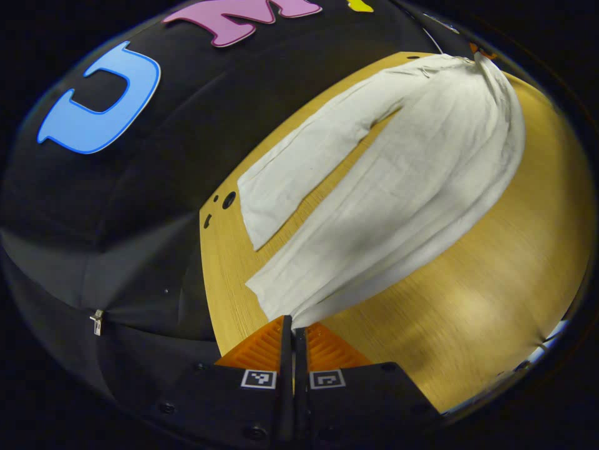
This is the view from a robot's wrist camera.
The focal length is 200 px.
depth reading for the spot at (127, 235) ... 450 mm
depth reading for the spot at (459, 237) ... 148 mm
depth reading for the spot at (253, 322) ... 249 mm
